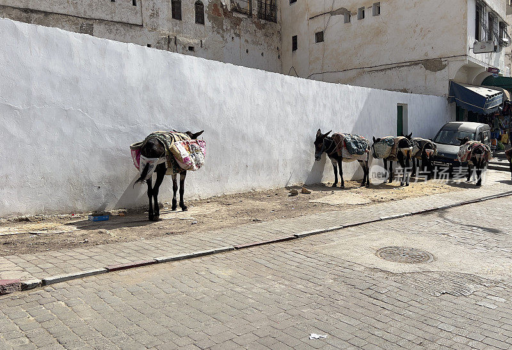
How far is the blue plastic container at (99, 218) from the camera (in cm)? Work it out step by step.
Edges: (88, 218), (109, 218)
Physical size ≈ 39.1 cm
Size in pixels = 109 - 88 = 21 px
Focal length ≈ 420 px
Depth = focal length * physical size / size in pixels = 420 * 39.1 / 21 = 782.0 cm
